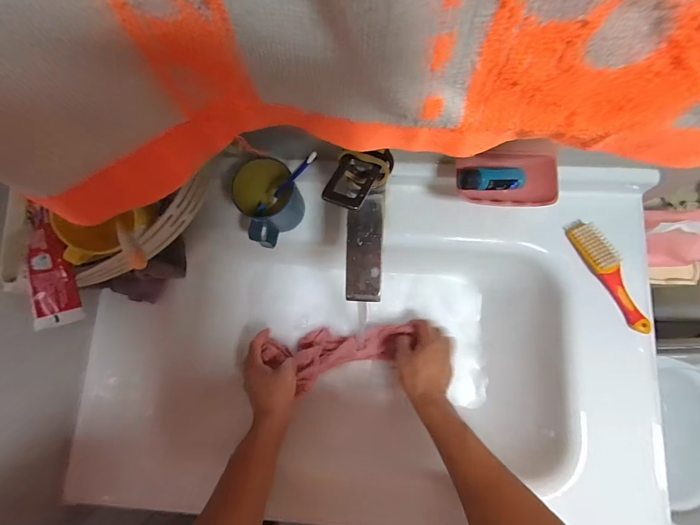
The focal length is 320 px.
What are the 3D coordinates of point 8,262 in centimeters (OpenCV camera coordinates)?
(-38.3, 0.0, 36.0)

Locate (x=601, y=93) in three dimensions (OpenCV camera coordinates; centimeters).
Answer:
(10.2, -6.8, 13.0)

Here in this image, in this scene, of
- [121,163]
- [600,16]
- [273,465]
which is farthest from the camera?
[273,465]

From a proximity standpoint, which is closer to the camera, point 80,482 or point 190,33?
point 190,33

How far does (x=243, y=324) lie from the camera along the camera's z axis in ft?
1.88

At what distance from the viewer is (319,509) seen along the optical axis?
0.48m

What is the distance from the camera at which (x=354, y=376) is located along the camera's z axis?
0.57 m

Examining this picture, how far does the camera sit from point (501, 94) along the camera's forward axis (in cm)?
13.6

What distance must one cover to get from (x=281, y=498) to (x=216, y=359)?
229mm

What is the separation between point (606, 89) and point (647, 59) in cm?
1.5

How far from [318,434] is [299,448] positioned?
3.8cm

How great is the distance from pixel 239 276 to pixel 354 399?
0.29 metres

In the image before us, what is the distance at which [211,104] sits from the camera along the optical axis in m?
0.14

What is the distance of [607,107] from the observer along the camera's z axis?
13.8cm

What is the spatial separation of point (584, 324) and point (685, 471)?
906mm

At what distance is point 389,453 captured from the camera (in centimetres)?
54.2

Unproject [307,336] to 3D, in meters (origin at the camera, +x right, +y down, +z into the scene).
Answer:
(-0.078, 0.137, 0.593)

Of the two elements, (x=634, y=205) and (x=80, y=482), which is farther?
(x=634, y=205)

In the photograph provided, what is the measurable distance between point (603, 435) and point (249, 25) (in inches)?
23.49

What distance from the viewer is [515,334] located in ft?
1.75

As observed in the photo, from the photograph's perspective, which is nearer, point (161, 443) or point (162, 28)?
point (162, 28)

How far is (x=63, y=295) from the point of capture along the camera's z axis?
0.36 meters

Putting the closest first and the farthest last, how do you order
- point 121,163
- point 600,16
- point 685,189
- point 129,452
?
point 600,16 → point 121,163 → point 129,452 → point 685,189
